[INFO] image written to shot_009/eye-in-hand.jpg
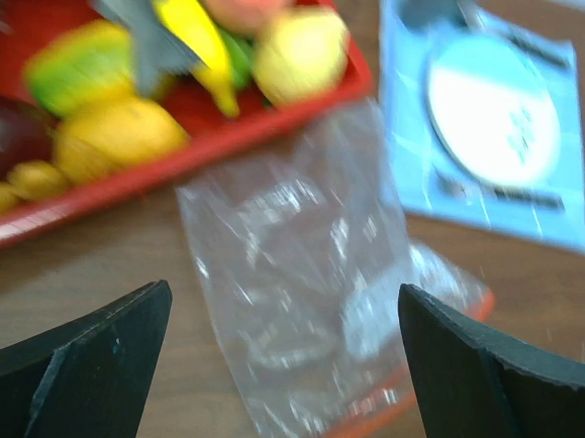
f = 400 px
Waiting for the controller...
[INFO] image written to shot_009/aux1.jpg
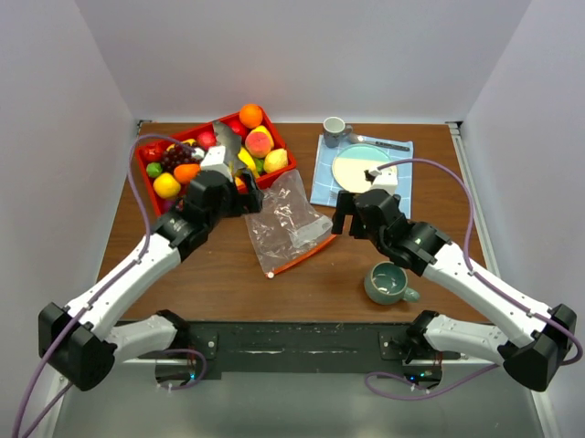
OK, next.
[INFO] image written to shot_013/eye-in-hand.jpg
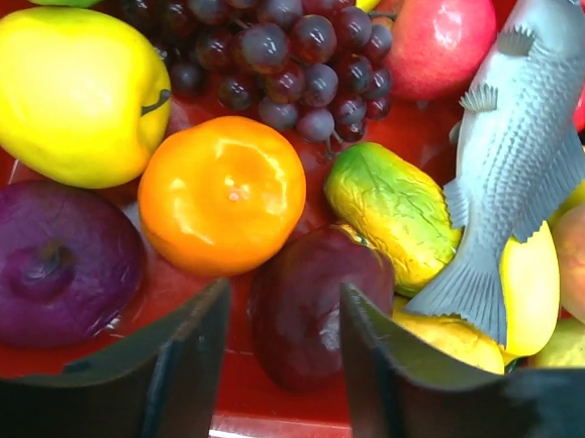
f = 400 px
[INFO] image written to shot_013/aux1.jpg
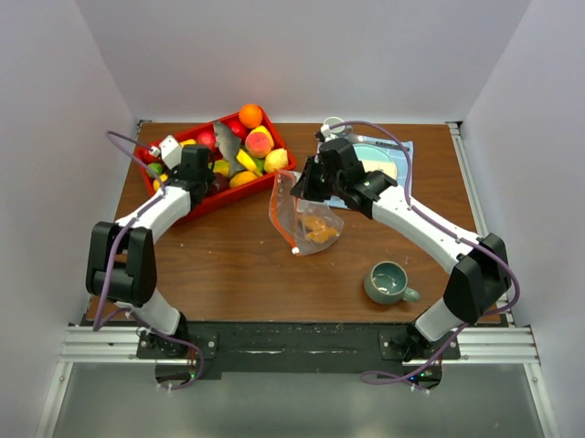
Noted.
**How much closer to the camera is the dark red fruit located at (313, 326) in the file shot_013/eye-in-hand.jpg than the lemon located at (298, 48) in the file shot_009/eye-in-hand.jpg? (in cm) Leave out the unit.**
13.5

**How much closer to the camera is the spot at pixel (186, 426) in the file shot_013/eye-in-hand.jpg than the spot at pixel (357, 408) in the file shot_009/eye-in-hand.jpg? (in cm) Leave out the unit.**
26.8

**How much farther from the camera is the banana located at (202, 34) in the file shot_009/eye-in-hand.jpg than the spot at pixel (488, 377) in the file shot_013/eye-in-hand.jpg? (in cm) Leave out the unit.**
23.6

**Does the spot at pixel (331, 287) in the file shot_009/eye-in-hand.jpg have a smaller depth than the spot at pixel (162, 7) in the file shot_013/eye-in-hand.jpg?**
No.

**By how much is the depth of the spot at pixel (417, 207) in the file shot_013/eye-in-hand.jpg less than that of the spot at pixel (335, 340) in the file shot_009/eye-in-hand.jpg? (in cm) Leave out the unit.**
15.2

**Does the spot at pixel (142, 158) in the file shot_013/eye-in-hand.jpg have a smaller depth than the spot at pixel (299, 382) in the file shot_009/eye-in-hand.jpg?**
Yes.

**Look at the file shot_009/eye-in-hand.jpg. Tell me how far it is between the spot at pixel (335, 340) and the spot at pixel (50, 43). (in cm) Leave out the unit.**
36.2

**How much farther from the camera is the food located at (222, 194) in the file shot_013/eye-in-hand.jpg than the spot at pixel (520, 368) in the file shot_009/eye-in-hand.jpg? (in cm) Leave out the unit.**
10.5

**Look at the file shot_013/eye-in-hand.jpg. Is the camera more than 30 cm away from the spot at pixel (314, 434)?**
No.

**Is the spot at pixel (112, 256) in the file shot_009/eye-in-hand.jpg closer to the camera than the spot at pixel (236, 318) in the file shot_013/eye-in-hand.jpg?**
No.

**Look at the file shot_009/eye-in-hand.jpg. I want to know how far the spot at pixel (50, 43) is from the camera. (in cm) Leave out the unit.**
34.1

